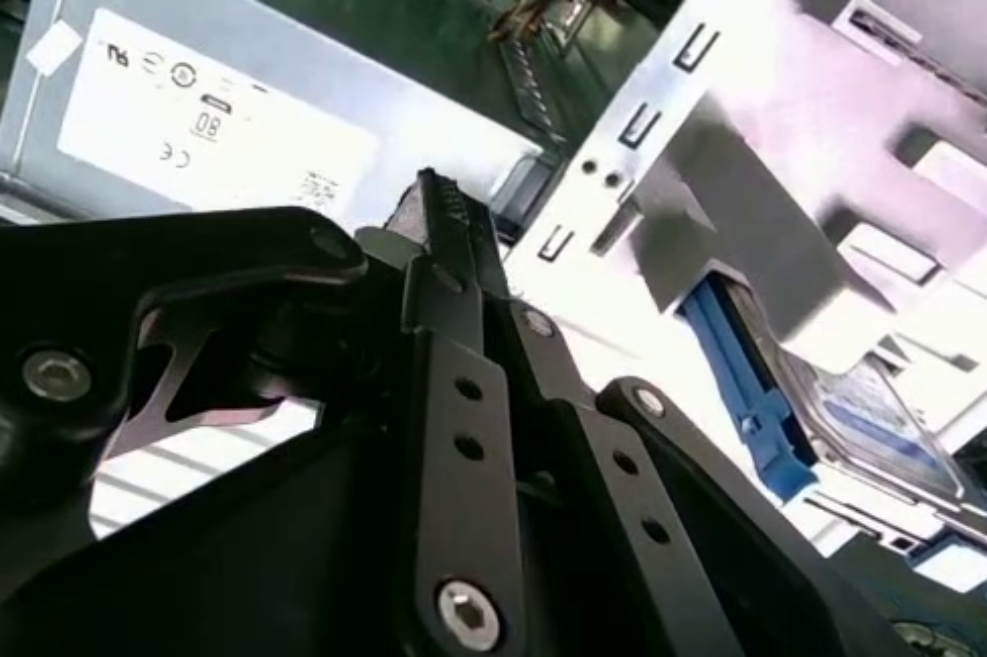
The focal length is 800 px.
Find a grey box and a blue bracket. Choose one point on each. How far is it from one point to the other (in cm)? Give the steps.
Grey box: pixel (316, 25), depth: about 20.2 cm
Blue bracket: pixel (757, 405), depth: about 30.1 cm
Offset across the image: about 19.4 cm
Depth offset = 30.1 - 20.2 = 9.9 cm
Total distance = sqrt(offset across the image^2 + depth offset^2) = sqrt(19.4^2 + 9.9^2) = 21.8 cm
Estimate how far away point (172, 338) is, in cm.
9.9
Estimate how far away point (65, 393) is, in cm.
7.5
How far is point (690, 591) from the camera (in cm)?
7.9
